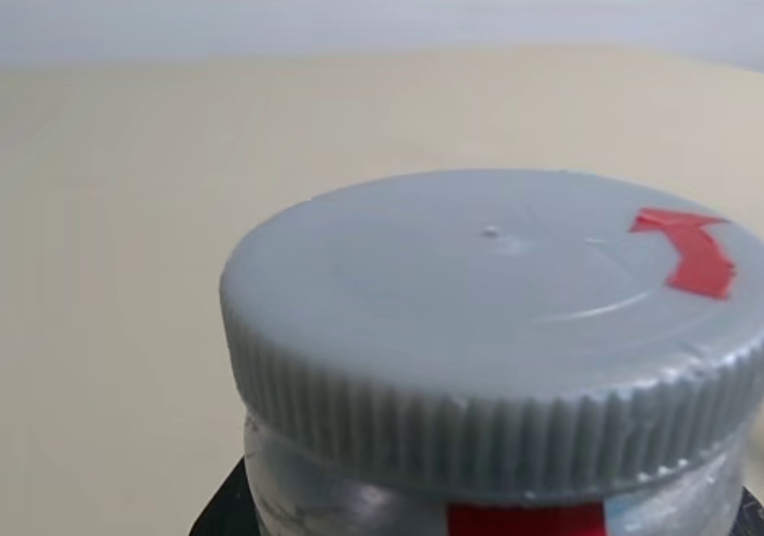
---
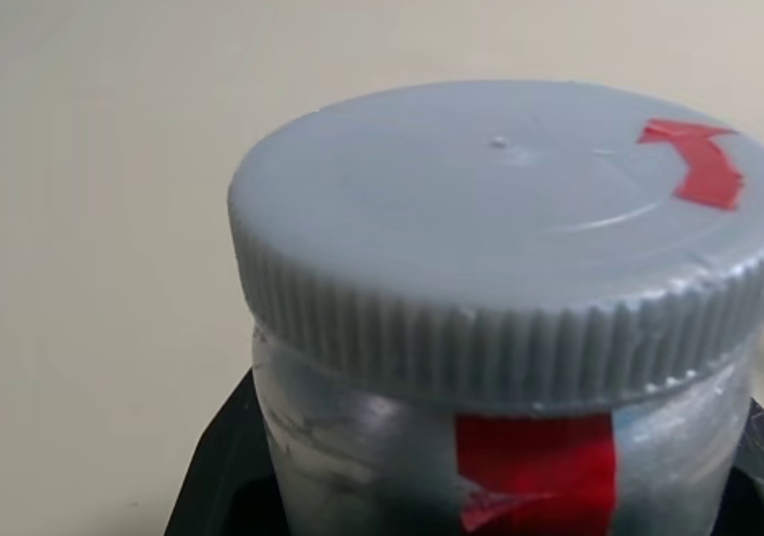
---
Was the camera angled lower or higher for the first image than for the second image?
Higher
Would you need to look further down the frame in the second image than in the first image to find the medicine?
No
